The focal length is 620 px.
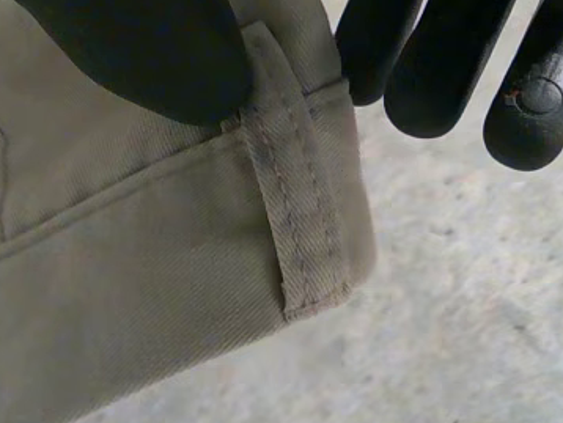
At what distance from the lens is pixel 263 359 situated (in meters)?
0.689

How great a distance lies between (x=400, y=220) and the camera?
0.694 m

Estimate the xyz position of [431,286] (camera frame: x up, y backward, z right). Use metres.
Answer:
(-0.082, -0.675, 0.164)

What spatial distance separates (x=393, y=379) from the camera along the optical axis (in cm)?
66.4

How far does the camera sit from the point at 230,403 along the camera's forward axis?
26.99 inches

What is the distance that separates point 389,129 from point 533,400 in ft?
1.083

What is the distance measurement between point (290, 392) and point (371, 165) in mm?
264

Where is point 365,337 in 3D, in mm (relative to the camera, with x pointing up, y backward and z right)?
(-134, -677, 92)

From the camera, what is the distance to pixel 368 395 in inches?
26.20

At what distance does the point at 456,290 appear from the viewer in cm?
67.0

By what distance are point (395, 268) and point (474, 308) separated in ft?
0.310

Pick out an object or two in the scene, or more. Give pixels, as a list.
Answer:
- waistband (209,236)

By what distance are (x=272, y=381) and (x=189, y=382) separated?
0.296 ft

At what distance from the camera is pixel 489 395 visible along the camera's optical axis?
2.119ft

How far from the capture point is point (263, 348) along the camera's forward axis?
69.1 centimetres
